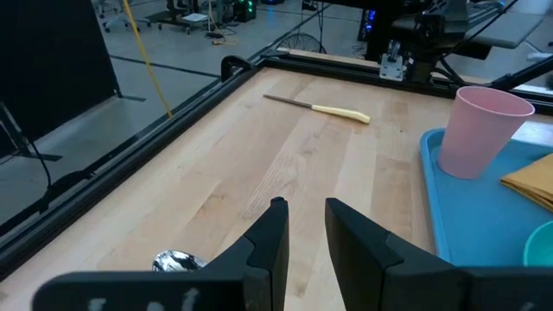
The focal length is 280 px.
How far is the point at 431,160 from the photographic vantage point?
1.301 ft

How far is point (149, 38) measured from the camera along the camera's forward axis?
372.9 centimetres

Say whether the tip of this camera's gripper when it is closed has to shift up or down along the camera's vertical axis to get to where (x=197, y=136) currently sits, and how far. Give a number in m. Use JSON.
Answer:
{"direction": "up", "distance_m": 0.055}

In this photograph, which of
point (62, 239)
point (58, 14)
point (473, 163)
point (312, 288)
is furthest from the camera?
point (58, 14)

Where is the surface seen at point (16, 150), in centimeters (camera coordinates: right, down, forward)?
(-160.4, -4.6, 169.7)

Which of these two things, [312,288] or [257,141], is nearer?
[312,288]

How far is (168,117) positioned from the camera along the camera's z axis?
215.0cm

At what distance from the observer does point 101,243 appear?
0.929ft

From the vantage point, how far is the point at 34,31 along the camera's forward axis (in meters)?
1.646

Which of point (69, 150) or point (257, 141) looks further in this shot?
point (69, 150)

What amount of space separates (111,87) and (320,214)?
247.0cm

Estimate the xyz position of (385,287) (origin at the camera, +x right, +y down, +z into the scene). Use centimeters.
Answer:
(2.2, 2.7, 5.8)

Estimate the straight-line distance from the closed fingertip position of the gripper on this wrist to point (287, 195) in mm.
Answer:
243

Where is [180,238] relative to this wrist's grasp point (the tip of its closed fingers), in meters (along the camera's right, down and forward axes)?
(-0.114, 0.066, 0.183)

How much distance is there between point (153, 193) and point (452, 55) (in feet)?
3.217

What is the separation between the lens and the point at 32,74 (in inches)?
66.81

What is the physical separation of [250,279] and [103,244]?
307 mm

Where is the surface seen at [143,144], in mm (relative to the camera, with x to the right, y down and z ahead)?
(-192, -19, 395)

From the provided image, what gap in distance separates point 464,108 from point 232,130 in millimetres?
328

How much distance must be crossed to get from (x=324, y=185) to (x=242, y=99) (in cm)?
27.5

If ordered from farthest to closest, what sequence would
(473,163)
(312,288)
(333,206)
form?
(473,163) → (312,288) → (333,206)

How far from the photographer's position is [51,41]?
1742 mm

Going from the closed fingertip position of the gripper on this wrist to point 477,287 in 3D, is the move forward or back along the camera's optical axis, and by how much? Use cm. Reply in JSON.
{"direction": "back", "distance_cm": 7.4}

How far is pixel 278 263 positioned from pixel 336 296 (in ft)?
0.709

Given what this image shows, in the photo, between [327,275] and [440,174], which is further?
[440,174]

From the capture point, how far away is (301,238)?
0.983 ft

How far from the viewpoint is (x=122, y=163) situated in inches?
14.17
